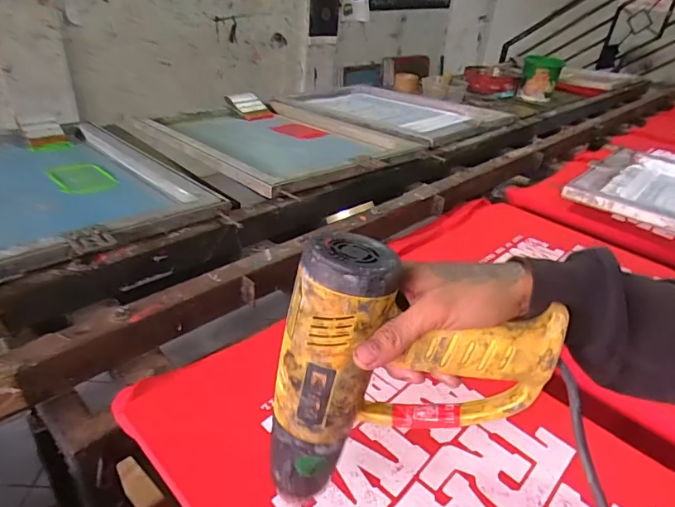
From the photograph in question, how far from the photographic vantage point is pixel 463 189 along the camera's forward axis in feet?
3.45

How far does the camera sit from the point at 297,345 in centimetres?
32.8

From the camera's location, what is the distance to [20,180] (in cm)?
83.8

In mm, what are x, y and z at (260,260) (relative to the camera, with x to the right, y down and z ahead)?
(-116, 11, 694)

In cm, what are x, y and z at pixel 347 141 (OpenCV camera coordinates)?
(2.4, -28.6, 118.2)

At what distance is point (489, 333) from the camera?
0.32 m

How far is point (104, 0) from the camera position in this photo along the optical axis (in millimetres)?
2037

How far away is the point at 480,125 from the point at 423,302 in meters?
1.16

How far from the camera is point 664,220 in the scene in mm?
883

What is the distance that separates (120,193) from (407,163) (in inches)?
23.98

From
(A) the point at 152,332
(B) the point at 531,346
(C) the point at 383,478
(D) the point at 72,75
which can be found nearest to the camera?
(B) the point at 531,346

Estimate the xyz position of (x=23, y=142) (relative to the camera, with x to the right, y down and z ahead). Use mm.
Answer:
(-684, -241, 1002)

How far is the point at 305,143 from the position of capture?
1.16 meters

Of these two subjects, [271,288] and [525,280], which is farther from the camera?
[271,288]

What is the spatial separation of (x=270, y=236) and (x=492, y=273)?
0.61 m

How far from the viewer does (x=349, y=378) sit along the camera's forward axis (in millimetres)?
330

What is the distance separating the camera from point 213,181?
96.6cm

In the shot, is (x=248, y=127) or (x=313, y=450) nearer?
(x=313, y=450)

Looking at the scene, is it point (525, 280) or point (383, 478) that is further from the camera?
point (383, 478)

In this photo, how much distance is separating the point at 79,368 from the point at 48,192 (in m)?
0.45

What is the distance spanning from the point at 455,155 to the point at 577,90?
42.66 inches

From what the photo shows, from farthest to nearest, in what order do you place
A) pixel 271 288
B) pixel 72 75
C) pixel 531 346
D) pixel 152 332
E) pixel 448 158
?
pixel 72 75 > pixel 448 158 > pixel 271 288 > pixel 152 332 > pixel 531 346

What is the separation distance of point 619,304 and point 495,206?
73.8cm
